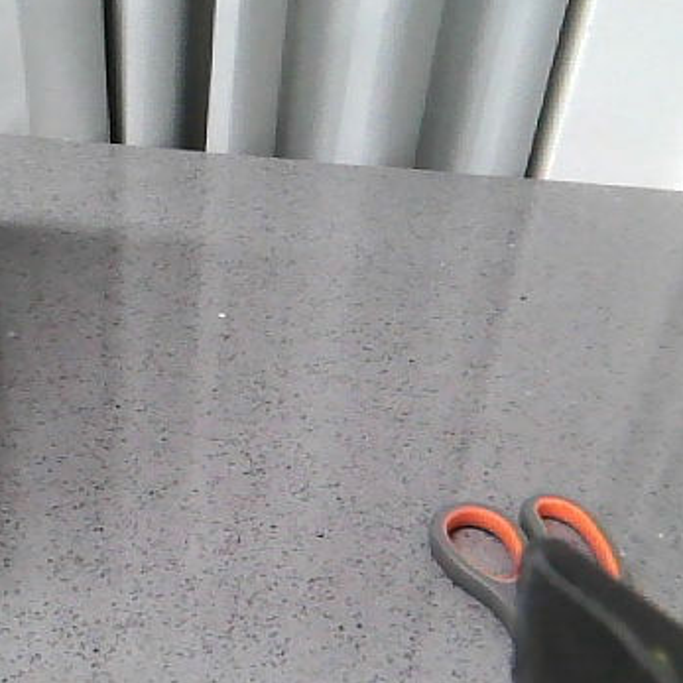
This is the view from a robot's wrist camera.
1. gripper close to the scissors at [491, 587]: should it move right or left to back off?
left
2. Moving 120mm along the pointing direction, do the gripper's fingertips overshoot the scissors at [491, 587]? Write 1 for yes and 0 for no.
0
